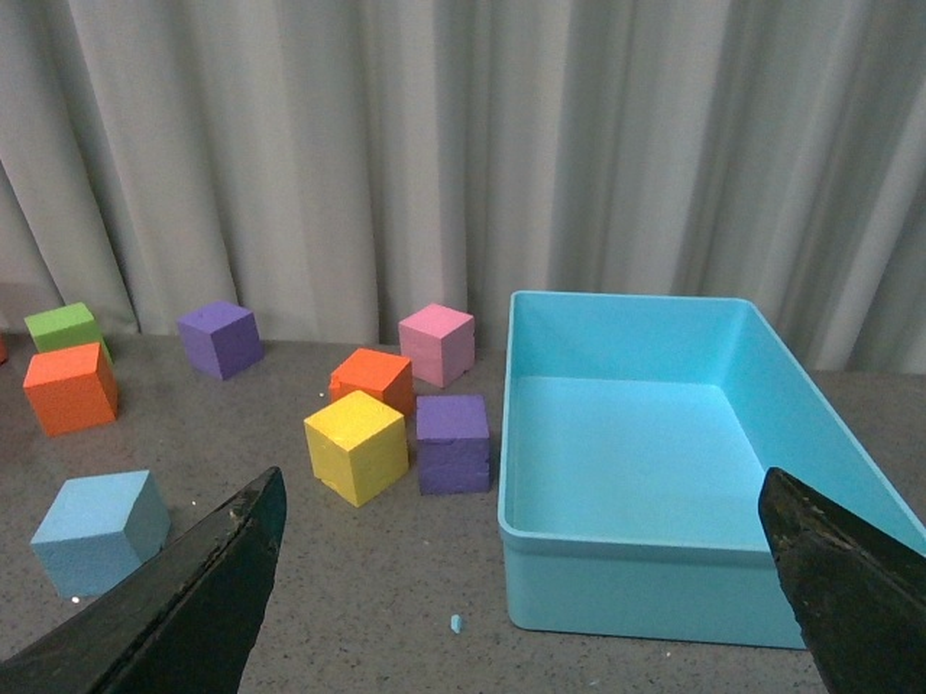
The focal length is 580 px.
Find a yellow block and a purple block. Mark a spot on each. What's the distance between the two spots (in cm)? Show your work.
Yellow block: pixel (358, 447), depth ≈ 44.5 cm
Purple block: pixel (220, 339), depth ≈ 62.7 cm
Gap in the image plane ≈ 20.4 cm
Depth gap = 62.7 − 44.5 = 18.2 cm
Distance = √(gap in the image plane² + depth gap²) = √(20.4² + 18.2²) = 27.3 cm
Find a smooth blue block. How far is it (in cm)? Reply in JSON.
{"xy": [104, 527], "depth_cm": 37.7}
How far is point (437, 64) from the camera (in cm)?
54.2
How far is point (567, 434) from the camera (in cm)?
55.3
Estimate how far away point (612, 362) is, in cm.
63.1
